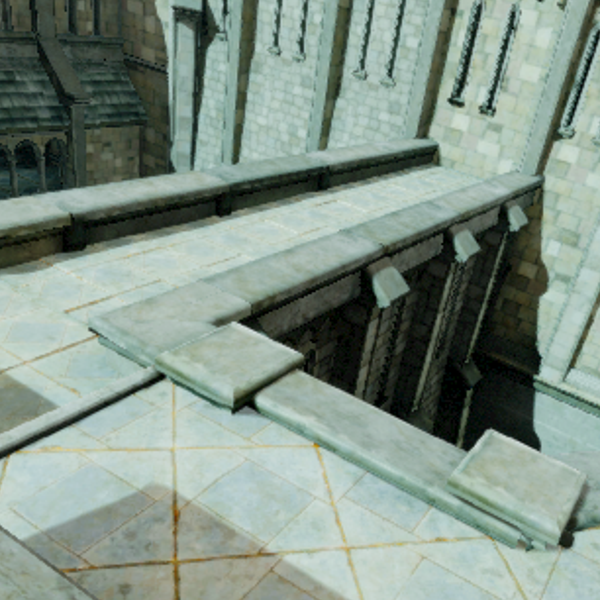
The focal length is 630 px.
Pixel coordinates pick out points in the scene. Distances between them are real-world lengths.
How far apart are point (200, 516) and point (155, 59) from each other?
22028 millimetres

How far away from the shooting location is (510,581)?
439 cm

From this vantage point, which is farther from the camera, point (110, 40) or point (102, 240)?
point (110, 40)

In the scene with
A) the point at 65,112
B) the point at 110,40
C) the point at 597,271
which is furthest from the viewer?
the point at 110,40

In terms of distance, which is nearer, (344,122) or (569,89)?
(569,89)

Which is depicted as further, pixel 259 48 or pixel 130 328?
pixel 259 48

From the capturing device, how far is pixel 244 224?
11.7m

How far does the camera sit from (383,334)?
12.4m

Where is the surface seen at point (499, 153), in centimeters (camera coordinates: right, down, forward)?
(562, -399, 1758)

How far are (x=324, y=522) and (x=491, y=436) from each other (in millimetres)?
1748

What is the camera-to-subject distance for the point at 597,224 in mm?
15875

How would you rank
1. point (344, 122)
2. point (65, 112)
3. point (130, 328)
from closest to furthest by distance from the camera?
point (130, 328), point (344, 122), point (65, 112)

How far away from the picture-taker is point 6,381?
659cm

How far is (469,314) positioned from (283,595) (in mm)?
12922

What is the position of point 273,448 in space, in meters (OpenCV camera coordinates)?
(-0.22, 1.34, 5.54)

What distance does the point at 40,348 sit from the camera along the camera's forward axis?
718cm

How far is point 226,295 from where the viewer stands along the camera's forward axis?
769cm

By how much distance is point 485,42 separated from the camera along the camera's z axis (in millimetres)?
17149

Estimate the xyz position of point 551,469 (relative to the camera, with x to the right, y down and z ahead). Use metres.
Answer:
(2.18, 1.47, 5.06)

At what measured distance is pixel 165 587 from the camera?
411 cm

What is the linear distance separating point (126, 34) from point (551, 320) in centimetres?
1787

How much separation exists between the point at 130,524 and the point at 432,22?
16240 millimetres

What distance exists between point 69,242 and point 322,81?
40.8 feet
